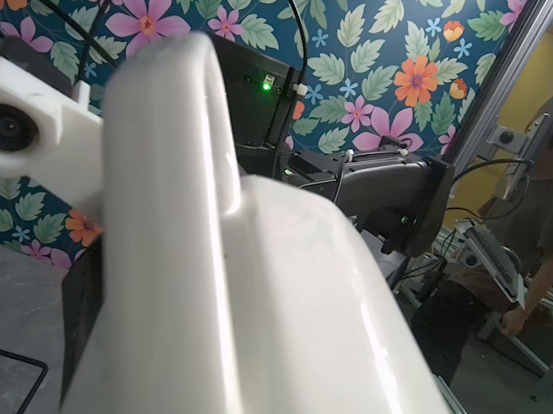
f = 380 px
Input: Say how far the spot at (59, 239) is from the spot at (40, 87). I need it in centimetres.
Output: Straight line: 72.6 centimeters.
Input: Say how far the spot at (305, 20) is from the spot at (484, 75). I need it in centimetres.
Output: Straight line: 37.6 centimeters.
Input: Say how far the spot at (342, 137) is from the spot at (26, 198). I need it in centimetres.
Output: Straight line: 63.9 centimeters.
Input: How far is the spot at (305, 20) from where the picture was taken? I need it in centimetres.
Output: Maybe 71.0 centimeters.
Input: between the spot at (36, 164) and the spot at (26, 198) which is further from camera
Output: Looks like the spot at (26, 198).
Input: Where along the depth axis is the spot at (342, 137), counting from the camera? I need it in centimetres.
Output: Roughly 78.2 centimeters from the viewpoint.
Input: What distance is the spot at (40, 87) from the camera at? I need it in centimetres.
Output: About 15.0 centimeters.
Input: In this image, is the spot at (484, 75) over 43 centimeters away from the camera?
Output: yes
